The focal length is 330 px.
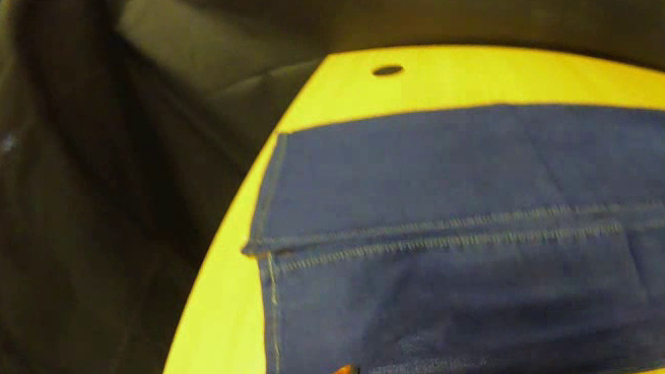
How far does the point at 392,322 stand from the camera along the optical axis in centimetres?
14.1

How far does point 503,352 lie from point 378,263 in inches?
3.31

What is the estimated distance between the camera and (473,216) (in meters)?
0.17

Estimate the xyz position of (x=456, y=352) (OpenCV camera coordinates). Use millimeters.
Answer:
(55, 82, 119)

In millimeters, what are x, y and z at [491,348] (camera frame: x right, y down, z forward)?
(72, 80, 116)

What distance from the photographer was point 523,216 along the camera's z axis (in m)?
0.16

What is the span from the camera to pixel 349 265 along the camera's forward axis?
17.3 centimetres

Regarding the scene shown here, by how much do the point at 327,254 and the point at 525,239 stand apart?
113mm

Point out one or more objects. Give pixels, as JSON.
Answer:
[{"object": "jeans", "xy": [531, 277]}]

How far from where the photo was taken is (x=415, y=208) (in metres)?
0.19

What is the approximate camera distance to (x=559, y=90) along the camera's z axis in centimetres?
28.0

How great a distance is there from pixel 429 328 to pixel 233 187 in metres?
0.62

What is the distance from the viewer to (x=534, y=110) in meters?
0.24

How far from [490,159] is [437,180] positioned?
4.7 centimetres

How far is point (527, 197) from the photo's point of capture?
0.17 metres
